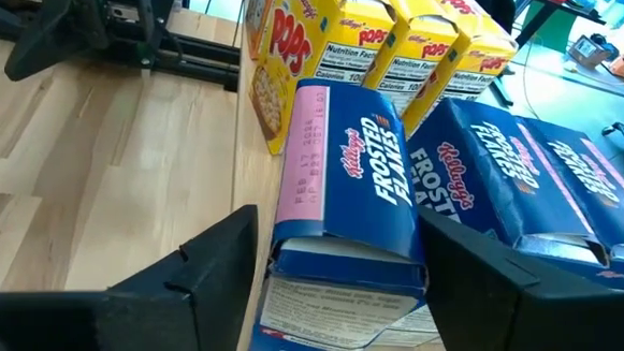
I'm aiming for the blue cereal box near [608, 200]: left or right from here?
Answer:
right
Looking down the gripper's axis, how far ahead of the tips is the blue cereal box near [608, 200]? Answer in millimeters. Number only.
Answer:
23
